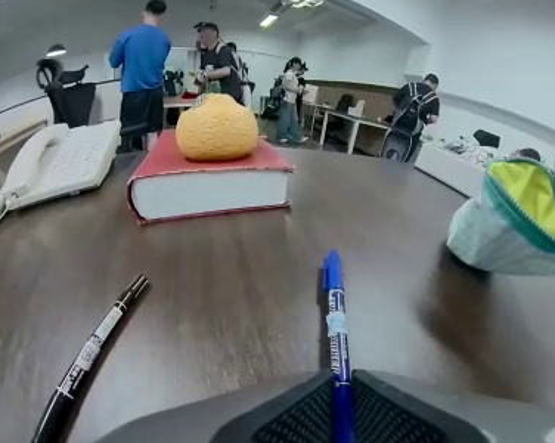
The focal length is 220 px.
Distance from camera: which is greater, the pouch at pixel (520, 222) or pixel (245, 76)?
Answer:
pixel (245, 76)
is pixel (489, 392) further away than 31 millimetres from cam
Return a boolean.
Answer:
True
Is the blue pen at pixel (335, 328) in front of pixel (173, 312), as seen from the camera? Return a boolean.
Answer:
True
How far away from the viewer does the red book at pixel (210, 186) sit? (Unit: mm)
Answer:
244
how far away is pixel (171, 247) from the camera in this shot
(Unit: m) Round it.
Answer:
0.20
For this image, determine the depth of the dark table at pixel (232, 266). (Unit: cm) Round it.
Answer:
18
